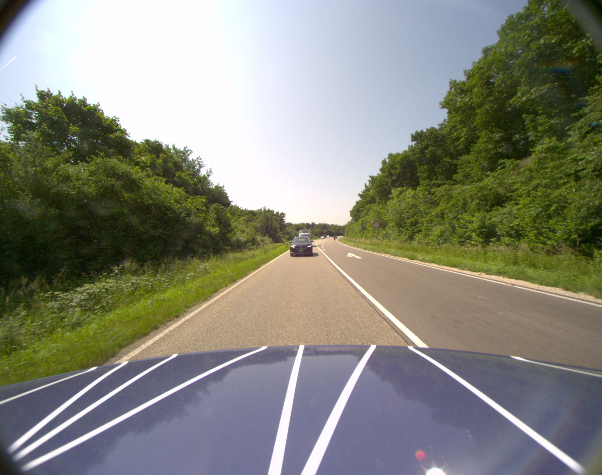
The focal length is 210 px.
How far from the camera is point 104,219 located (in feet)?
28.1

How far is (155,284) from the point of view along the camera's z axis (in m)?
7.09

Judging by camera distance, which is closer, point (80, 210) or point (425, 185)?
point (80, 210)

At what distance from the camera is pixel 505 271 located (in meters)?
7.39

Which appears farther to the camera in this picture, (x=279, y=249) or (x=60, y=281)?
(x=279, y=249)

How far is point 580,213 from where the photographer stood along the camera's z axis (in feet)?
27.8

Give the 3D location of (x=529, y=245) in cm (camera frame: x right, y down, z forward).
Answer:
(1071, 25, 998)

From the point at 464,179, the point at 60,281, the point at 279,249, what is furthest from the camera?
the point at 464,179

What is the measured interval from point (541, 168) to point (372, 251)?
1228 cm

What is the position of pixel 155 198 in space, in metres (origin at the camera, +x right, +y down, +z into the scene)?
(-7.76, -2.18, 11.16)

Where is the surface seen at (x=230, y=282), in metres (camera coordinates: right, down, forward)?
(-2.71, 1.59, 7.93)

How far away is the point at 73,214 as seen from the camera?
24.4 feet

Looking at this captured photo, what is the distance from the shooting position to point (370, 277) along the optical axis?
27.5ft

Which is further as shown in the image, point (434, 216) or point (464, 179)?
point (464, 179)

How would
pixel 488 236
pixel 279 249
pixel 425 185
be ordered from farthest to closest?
pixel 425 185 > pixel 279 249 > pixel 488 236

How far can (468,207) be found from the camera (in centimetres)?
1535

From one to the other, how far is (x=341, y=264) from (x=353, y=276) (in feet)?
12.8

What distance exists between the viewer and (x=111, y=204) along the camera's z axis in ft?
35.0

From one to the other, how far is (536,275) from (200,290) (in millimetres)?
11034

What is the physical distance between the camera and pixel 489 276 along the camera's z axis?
298 inches

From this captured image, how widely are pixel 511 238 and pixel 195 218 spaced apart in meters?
19.2

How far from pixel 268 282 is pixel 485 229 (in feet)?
43.6

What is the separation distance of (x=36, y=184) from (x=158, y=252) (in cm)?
497
